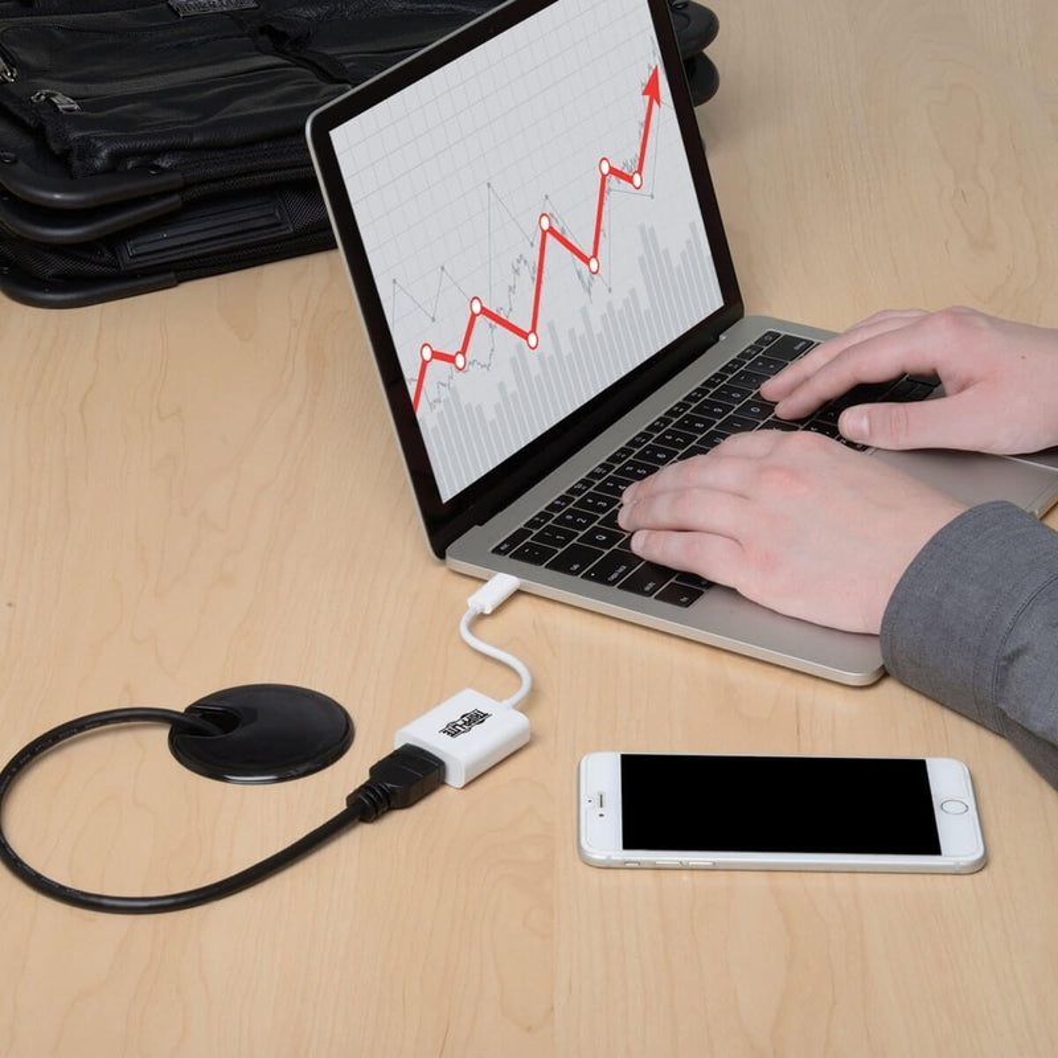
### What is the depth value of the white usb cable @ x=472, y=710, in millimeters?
968 mm.

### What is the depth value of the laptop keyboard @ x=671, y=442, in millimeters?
1141 mm.

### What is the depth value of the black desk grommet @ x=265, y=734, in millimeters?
967 mm.

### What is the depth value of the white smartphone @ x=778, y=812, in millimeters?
916 mm.

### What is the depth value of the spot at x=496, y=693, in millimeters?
993 mm.

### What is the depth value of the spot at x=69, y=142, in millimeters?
1268 mm.

